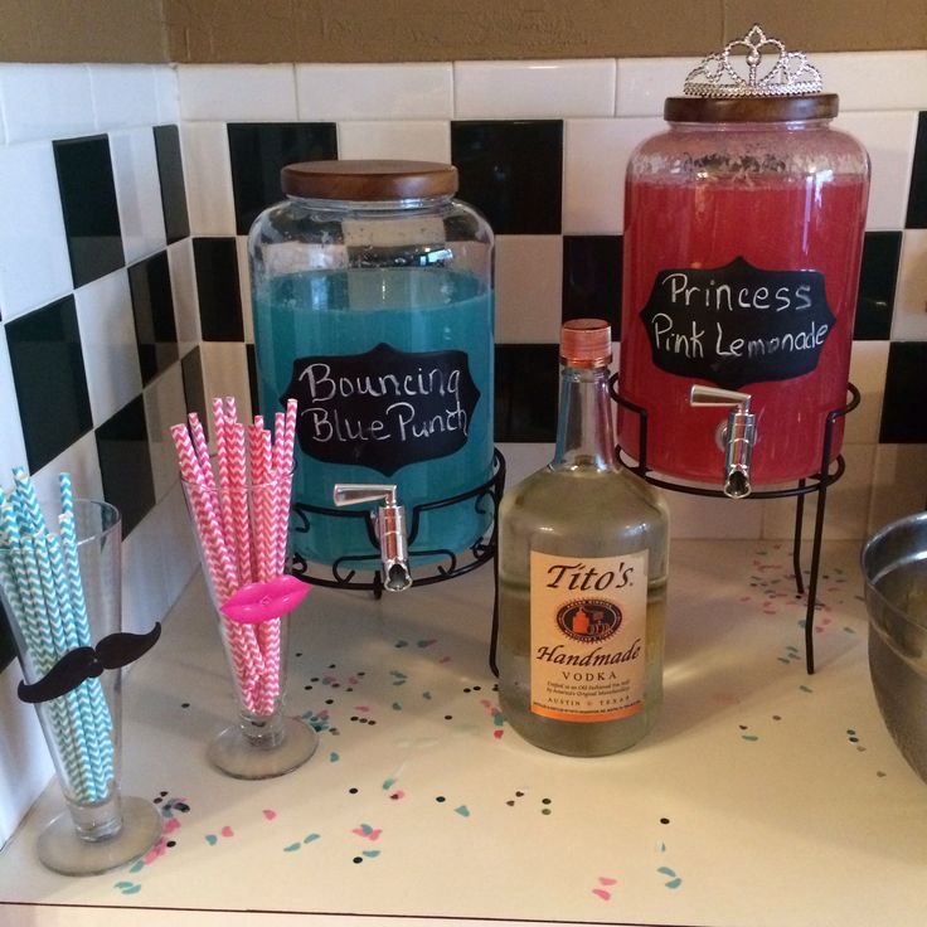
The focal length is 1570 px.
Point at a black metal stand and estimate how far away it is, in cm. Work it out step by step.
Position in the image: (796, 490)
Edge pixels: (610, 387), (821, 535)
Size in the image = sqrt((821 - 610)^2 + (535 - 387)^2) = 258 px
Real size ≈ 20.1 cm
Depth = focal length * real size / size in the image = 1570 * 20.1 / 258 = 122.3 cm
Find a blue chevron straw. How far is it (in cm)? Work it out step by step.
Position in the image: (86, 635)
Edge pixels: (63, 474), (106, 786)
Size in the image = sqrt((106 - 63)^2 + (786 - 474)^2) = 315 px
Real size ≈ 20.4 cm
Depth = focal length * real size / size in the image = 1570 * 20.4 / 315 = 101.7 cm
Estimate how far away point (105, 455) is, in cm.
120.6
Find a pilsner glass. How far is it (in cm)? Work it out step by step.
Position in the image: (251, 636)
Edge pixels: (233, 488), (268, 777)
Size in the image = sqrt((268 - 233)^2 + (777 - 488)^2) = 291 px
Real size ≈ 20.7 cm
Depth = focal length * real size / size in the image = 1570 * 20.7 / 291 = 111.7 cm
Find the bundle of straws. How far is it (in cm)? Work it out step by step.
Position in the image: (241, 528)
Edge pixels: (231, 397), (261, 714)
Size in the image = sqrt((261 - 231)^2 + (714 - 397)^2) = 318 px
Real size ≈ 22.0 cm
Depth = focal length * real size / size in the image = 1570 * 22.0 / 318 = 108.6 cm
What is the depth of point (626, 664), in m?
1.12
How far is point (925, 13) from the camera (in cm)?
128.4
